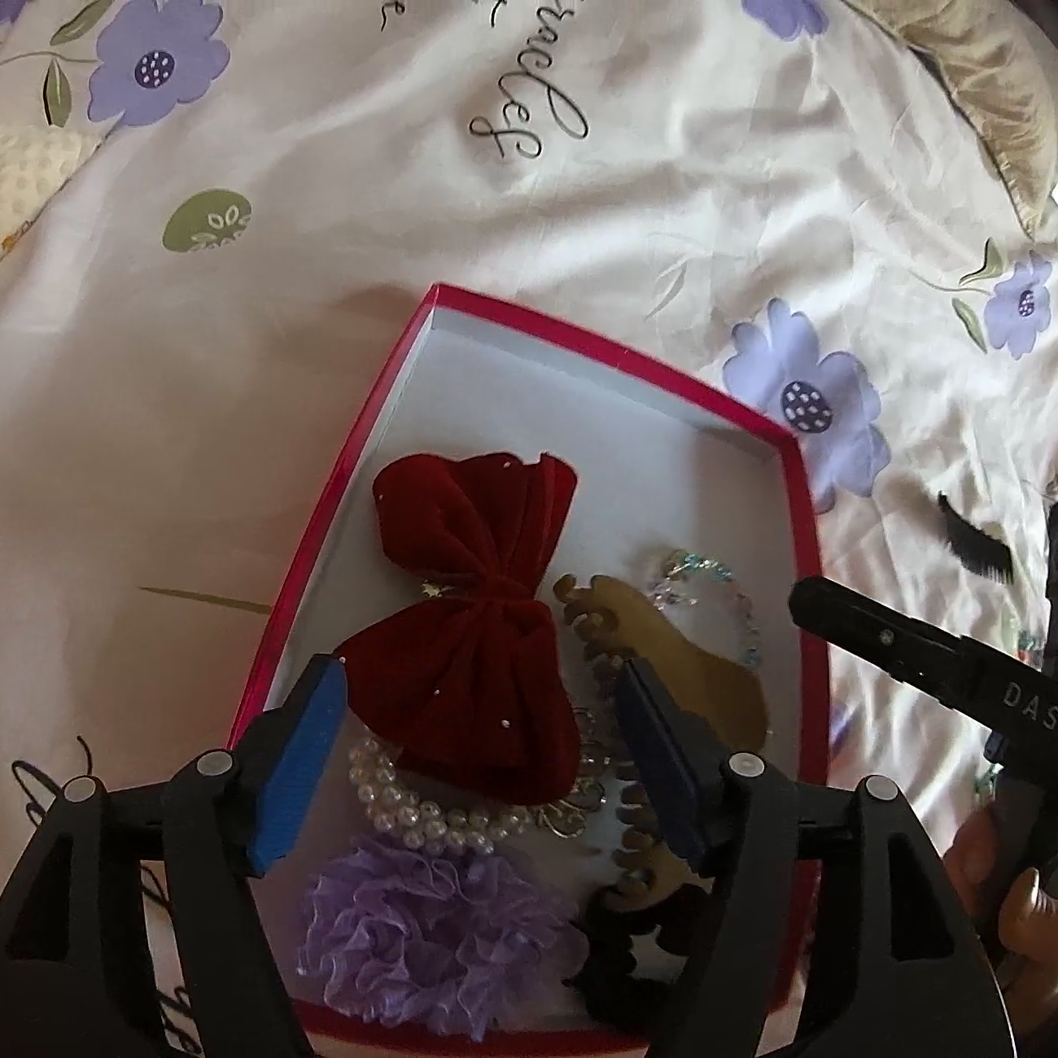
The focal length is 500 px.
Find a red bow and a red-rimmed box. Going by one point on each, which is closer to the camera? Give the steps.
Red bow: at (474, 627), depth ≈ 14.6 cm
Red-rimmed box: at (585, 343), depth ≈ 22.6 cm
Depths: 14.6 < 22.6
Answer: red bow
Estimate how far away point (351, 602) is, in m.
0.164
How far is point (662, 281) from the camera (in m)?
0.266
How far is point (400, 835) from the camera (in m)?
0.118
